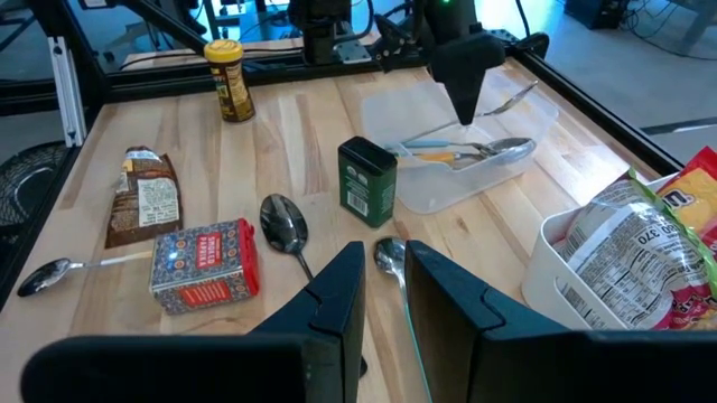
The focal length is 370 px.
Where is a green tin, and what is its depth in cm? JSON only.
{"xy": [369, 177], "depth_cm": 34.3}
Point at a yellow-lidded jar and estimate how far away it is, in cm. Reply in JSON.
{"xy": [226, 78], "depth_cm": 48.7}
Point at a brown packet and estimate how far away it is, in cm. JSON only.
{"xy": [143, 195], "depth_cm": 40.5}
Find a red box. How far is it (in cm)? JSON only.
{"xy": [203, 265], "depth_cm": 30.6}
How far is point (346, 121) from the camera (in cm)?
53.9
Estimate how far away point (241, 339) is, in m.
0.036
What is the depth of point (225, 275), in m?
0.300
